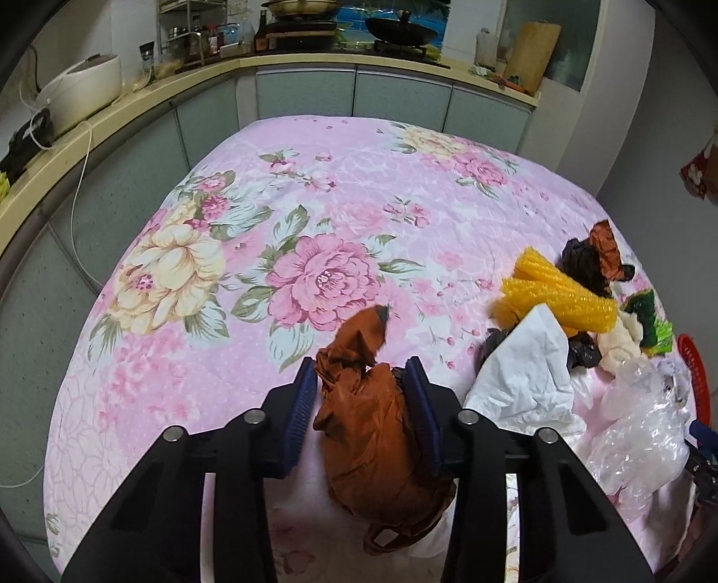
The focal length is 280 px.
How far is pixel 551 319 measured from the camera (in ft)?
0.382

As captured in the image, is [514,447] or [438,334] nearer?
[514,447]

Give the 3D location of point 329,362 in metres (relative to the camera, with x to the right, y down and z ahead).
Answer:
(-0.013, 0.029, 0.122)

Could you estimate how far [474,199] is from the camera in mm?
263

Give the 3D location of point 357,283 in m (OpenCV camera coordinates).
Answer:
(0.000, -0.009, 0.181)

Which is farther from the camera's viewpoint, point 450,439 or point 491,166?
point 491,166

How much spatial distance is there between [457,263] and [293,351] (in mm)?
137

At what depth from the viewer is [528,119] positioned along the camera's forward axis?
32.38 inches

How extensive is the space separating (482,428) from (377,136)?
0.356 metres

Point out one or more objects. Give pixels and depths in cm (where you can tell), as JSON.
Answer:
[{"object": "rice cooker", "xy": [85, 85]}, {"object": "crumpled brown plastic bag", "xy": [382, 430], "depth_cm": 9.4}, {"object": "kitchen counter", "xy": [134, 103]}, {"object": "pink floral tablecloth", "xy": [251, 233], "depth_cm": 20.0}]

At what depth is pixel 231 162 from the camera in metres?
0.257

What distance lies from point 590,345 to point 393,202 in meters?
0.199

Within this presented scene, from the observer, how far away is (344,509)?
102 mm

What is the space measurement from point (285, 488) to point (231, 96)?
42.86 inches

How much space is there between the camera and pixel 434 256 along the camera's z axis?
20.5 centimetres

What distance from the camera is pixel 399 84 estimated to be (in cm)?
77.1

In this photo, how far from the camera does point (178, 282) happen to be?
0.168 metres

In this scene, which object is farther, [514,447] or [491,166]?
[491,166]
